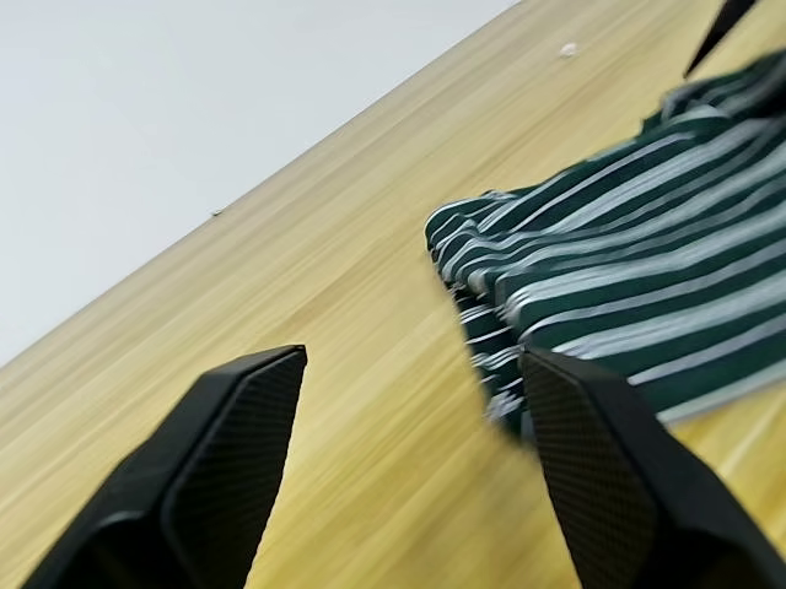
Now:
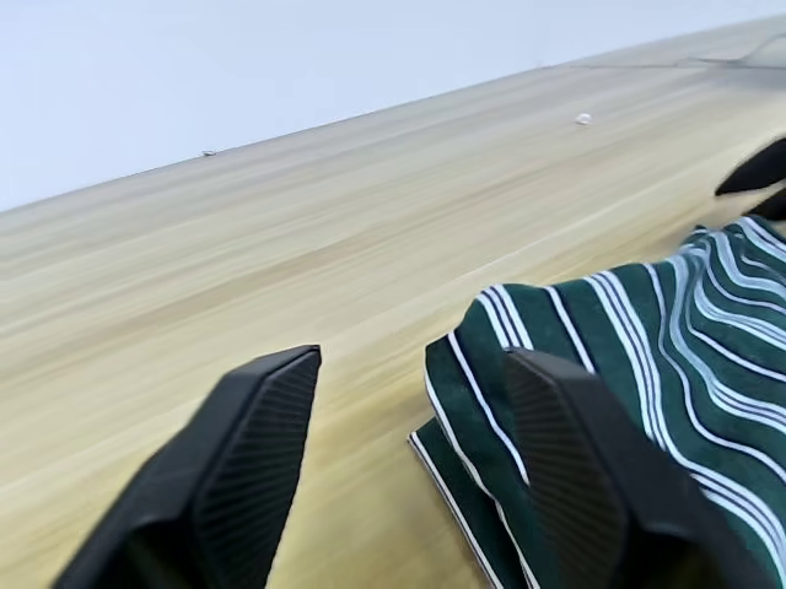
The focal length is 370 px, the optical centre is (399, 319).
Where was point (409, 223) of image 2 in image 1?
[407, 234]
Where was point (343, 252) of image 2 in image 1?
[348, 285]
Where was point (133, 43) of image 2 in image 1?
[117, 137]
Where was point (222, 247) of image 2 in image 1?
[241, 310]
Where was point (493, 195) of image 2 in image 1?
[487, 175]
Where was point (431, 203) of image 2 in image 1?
[425, 203]
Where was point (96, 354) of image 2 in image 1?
hidden
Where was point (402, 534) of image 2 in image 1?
out of view
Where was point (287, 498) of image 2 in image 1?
on the gripper
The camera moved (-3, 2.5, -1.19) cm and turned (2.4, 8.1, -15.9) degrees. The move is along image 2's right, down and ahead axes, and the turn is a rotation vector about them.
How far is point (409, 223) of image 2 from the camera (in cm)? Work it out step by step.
Match in image 1: (407, 234)
Lens distortion: small
Corrected for the turn = (407, 234) rotated by (-2.4, -8.1, 15.9) degrees = (376, 248)
Shift in x = 376 - 409 = -33 px
Pixels from centre = 376 - 399 = -23 px
Depth = (focal length × move right - pixels from centre × move ahead) / shift = (370 × (-3) - (-23) × (-1.19)) / (-33) = (-1110 - 27.37) / (-33) = -1137.37 / (-33) = 34.5 cm
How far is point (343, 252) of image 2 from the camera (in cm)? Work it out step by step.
Match in image 1: (348, 285)
Lens distortion: small
Corrected for the turn = (348, 285) rotated by (-2.4, -8.1, 15.9) degrees = (304, 279)
Shift in x = 304 - 343 = -39 px
Pixels from centre = 304 - 399 = -95 px
Depth = (focal length × move right - pixels from centre × move ahead) / shift = (370 × (-3) - (-95) × (-1.19)) / (-39) = (-1110 - 113.05) / (-39) = -1223.05 / (-39) = 31.4 cm
